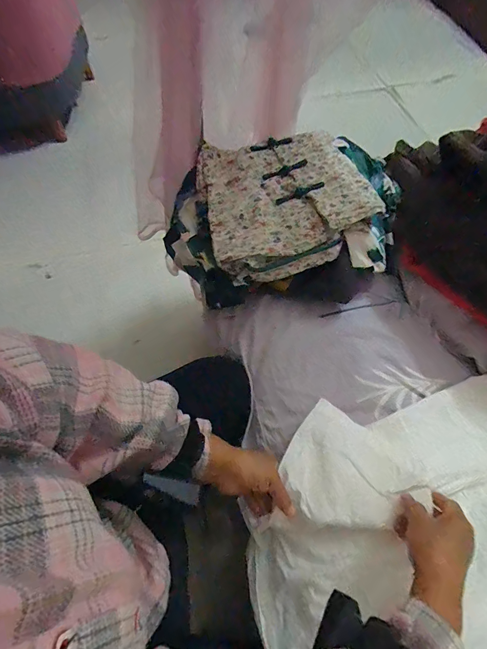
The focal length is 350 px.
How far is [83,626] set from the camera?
8.45 inches

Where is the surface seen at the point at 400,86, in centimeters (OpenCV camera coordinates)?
(90.8, -137.2, 202.6)

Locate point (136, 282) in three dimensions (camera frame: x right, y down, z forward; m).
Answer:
(-0.364, -0.143, 1.194)

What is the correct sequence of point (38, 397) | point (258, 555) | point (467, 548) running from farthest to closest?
point (258, 555), point (467, 548), point (38, 397)

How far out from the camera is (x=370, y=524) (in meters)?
0.450

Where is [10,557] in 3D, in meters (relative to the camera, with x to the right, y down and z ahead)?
(-0.135, 0.135, 0.204)

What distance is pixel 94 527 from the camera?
0.270 metres

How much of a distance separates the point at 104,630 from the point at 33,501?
95 mm

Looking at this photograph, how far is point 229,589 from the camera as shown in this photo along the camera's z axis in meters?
0.485

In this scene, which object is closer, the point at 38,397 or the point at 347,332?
the point at 38,397

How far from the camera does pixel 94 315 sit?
49.39 inches

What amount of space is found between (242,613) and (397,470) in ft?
0.936

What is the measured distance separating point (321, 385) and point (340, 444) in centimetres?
10.1

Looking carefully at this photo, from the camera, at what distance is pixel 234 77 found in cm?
58.8

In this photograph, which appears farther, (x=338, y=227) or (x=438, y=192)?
(x=438, y=192)

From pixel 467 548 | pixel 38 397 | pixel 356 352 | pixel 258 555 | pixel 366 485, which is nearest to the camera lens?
pixel 38 397

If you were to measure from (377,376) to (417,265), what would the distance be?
221mm

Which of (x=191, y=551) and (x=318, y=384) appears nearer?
(x=191, y=551)

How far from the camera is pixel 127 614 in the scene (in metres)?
0.257

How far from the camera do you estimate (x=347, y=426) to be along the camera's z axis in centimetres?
52.7

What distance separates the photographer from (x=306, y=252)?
0.562 m

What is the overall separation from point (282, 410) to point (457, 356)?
315mm

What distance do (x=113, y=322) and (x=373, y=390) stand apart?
98.6 centimetres
